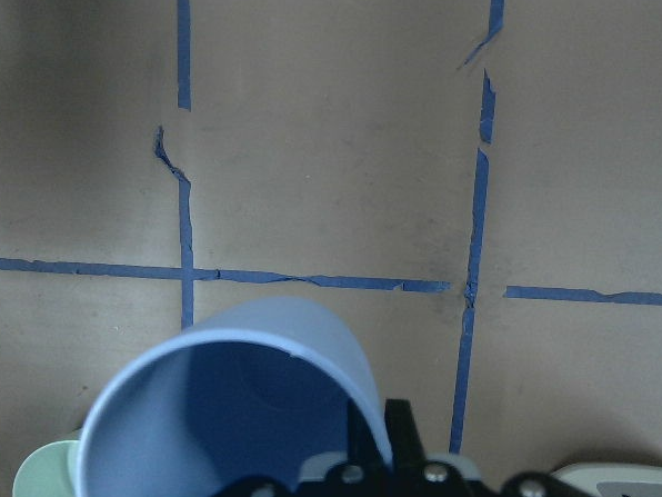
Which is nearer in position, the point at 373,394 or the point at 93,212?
the point at 373,394

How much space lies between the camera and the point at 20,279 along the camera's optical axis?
0.443 metres

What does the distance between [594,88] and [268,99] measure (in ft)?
0.818

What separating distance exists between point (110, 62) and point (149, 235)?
0.451 ft

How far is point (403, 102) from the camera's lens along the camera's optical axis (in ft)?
1.289

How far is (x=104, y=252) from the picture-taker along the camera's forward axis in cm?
43.4

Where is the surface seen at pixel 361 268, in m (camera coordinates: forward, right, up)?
(0.422, 0.025, -0.016)

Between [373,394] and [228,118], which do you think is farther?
[228,118]

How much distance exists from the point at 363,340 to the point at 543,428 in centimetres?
17.4

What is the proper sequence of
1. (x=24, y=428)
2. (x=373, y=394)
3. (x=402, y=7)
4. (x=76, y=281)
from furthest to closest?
1. (x=24, y=428)
2. (x=76, y=281)
3. (x=402, y=7)
4. (x=373, y=394)

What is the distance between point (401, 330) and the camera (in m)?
0.430

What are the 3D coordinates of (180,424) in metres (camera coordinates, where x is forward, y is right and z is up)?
(0.175, -0.050, -0.059)

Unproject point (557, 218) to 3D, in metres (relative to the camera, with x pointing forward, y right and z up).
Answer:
(0.403, 0.180, 0.024)

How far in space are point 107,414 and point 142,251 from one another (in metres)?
0.318

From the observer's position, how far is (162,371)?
0.545 feet

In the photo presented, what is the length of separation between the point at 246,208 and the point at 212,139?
0.060m

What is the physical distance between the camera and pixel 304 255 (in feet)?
1.386

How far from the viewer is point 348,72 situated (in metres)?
0.391

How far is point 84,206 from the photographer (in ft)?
1.399

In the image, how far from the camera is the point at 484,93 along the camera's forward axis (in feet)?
1.271

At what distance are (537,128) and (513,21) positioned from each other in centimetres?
8.1

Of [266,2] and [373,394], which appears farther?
[266,2]

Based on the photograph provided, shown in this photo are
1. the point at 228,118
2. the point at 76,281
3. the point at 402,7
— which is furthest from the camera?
the point at 76,281
